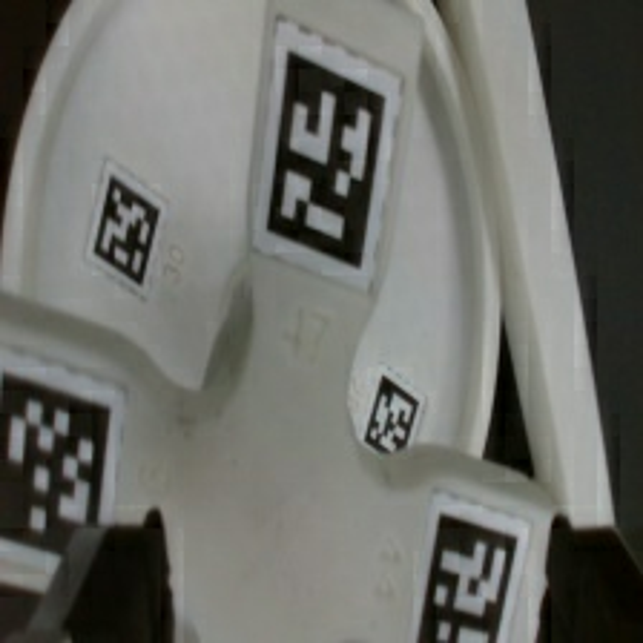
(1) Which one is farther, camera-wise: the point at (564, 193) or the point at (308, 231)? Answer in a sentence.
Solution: Comparing how far the point at (564, 193) and the point at (308, 231) are from the camera, the farther is the point at (564, 193).
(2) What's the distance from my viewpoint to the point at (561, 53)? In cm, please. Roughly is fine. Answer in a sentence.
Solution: In this image, the depth of the point at (561, 53) is roughly 21 cm.
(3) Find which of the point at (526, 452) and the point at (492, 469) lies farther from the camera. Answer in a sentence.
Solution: Checking the point at (526, 452) against the point at (492, 469), the farther from the camera turns out to be the point at (526, 452).
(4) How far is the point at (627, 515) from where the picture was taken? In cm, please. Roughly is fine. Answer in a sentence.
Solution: Measured from the camera, the point at (627, 515) is 24 cm away.
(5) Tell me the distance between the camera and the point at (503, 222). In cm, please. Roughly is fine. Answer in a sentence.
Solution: Along the camera's viewing axis, the point at (503, 222) is 19 cm out.
